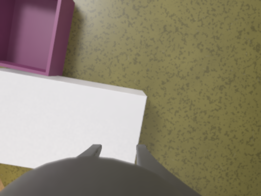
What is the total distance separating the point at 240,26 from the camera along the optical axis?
1.117 ft

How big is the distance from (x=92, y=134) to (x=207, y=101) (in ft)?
0.638

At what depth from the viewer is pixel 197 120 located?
1.170ft

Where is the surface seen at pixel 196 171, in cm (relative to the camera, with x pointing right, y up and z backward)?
(10.9, -12.3, -36.7)

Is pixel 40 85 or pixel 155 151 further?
pixel 155 151

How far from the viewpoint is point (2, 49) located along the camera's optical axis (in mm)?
324

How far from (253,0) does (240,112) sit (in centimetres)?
17.4

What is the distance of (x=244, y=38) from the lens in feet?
1.124

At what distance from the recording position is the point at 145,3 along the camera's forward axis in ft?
1.099

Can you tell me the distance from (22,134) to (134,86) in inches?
6.78

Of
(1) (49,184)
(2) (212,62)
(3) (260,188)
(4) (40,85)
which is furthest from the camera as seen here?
(3) (260,188)

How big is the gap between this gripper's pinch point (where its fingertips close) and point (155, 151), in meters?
0.219

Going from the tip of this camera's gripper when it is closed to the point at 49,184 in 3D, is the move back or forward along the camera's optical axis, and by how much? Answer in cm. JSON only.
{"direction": "back", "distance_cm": 11.7}

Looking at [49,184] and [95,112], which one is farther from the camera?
[95,112]

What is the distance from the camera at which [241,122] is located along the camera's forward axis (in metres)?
0.358

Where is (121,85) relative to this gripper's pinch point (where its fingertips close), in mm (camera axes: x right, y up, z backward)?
(-7, 54, -194)

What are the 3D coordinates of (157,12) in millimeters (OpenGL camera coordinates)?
(42, 132, -336)

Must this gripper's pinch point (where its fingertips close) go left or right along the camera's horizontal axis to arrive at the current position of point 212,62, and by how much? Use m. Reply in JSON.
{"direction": "right", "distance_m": 0.137}

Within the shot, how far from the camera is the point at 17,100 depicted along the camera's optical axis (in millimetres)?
260

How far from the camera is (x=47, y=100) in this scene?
0.261 m

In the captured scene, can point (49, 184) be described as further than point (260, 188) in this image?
No

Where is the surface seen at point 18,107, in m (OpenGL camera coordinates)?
(-0.133, -0.012, -0.262)

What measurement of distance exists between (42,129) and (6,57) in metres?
0.149

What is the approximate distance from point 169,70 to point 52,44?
17.6 centimetres

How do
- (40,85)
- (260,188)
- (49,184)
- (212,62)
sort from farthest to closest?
(260,188) → (212,62) → (40,85) → (49,184)

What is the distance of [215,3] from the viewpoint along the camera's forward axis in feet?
1.103

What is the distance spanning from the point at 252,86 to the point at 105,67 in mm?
237
